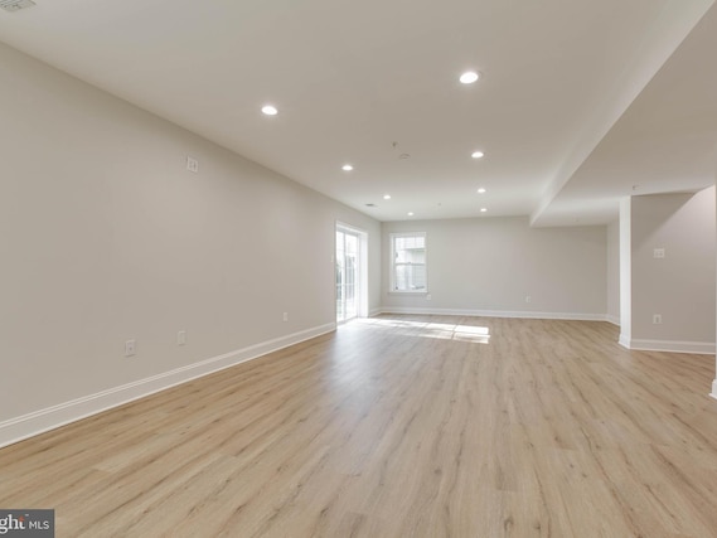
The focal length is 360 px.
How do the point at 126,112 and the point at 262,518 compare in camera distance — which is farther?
the point at 126,112

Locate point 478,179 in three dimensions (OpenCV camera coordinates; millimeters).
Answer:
(1863, -1388, 5462)

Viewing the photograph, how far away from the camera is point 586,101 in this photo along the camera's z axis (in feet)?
9.58

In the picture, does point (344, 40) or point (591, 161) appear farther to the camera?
point (591, 161)

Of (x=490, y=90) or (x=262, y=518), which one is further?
(x=490, y=90)

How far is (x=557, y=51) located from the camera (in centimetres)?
228

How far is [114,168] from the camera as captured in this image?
10.1ft

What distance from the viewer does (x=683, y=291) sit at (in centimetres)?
478

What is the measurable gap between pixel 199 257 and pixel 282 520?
9.75ft

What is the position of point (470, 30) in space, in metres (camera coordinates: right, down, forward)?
(0.68, -1.44, 2.13)

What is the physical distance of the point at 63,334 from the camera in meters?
2.72

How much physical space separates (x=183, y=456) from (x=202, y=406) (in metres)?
0.87

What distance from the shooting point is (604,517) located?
5.19ft

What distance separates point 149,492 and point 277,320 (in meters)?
3.45

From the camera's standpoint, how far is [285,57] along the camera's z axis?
8.06 feet

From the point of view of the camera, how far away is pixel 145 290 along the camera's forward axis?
334 centimetres

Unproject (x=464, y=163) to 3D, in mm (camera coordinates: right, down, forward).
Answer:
(1407, -1401, 4669)

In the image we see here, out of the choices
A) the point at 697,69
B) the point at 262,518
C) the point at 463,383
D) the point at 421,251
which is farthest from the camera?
the point at 421,251

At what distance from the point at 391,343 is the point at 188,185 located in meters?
3.61

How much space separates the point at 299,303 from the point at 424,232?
4.89m

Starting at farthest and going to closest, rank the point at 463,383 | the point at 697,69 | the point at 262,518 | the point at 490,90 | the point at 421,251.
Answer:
1. the point at 421,251
2. the point at 463,383
3. the point at 490,90
4. the point at 697,69
5. the point at 262,518

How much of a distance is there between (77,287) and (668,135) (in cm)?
491

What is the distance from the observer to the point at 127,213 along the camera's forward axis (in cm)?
318
